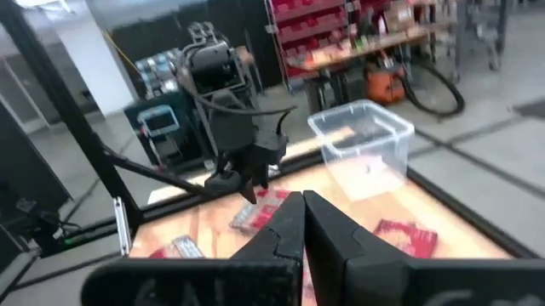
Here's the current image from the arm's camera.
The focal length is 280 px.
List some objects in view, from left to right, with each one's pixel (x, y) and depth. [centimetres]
white rectangular object: [124, 235]; 70.8 cm
red and gray package: [183, 246]; 63.3 cm
wooden workbench: [208, 224]; 71.0 cm
clear plastic bin: [363, 160]; 58.7 cm
cardboard box: [399, 17]; 336.8 cm
red patterned packet: [413, 240]; 49.2 cm
wooden workbench: [417, 33]; 316.5 cm

